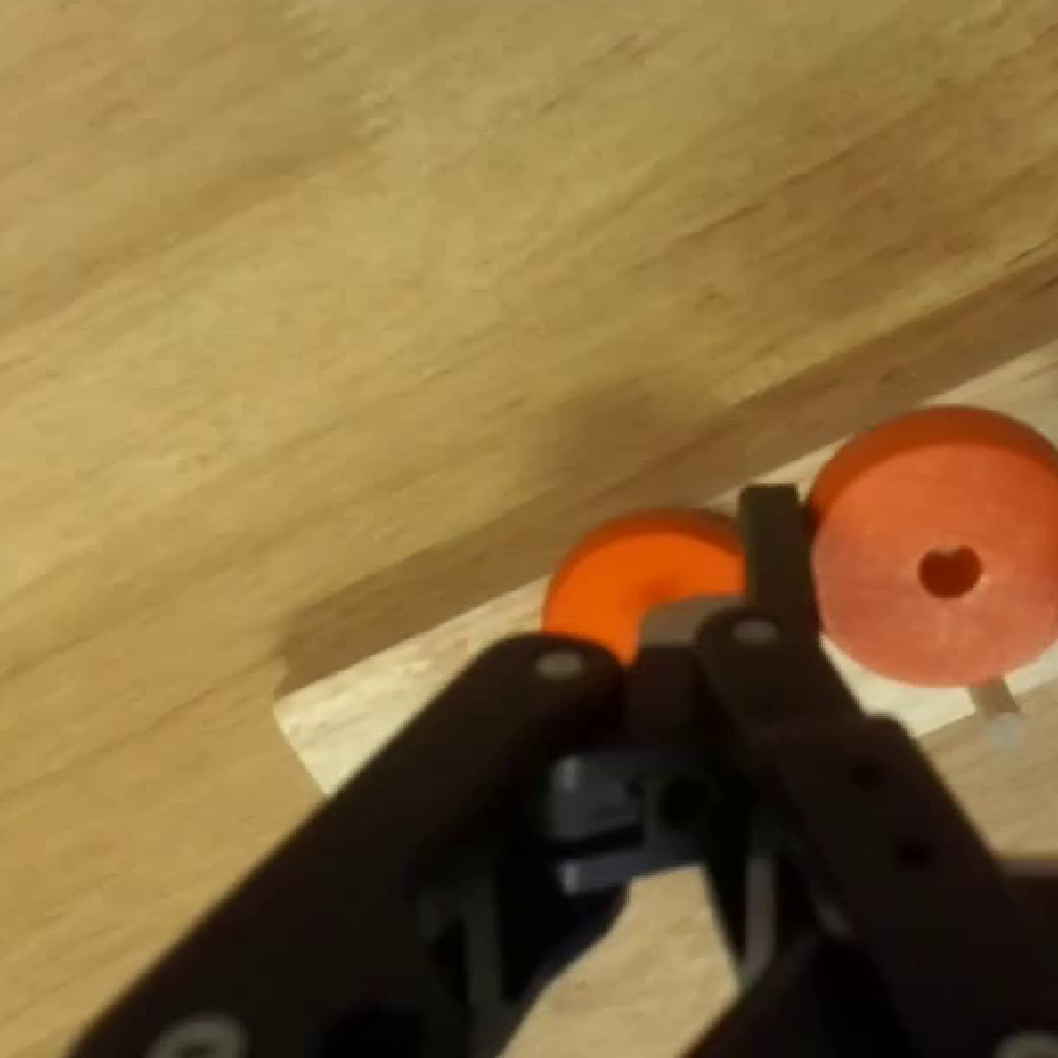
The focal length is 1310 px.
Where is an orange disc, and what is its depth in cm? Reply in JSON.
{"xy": [952, 503], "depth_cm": 15.6}
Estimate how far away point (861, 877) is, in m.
0.086
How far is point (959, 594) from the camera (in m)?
0.160
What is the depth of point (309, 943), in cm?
8.6
